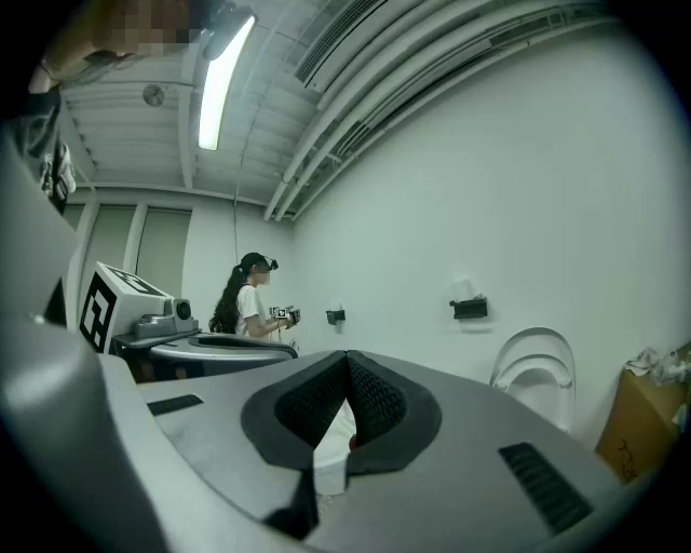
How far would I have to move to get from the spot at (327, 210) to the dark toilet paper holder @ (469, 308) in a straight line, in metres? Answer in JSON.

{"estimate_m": 1.706}

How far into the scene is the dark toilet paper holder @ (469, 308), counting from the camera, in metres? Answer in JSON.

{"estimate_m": 0.746}

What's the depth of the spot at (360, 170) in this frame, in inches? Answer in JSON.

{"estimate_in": 56.9}

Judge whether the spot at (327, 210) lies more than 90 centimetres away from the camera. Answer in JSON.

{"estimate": true}

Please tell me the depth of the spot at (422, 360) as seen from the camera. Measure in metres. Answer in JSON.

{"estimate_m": 0.951}

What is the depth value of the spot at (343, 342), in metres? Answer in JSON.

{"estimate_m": 1.590}

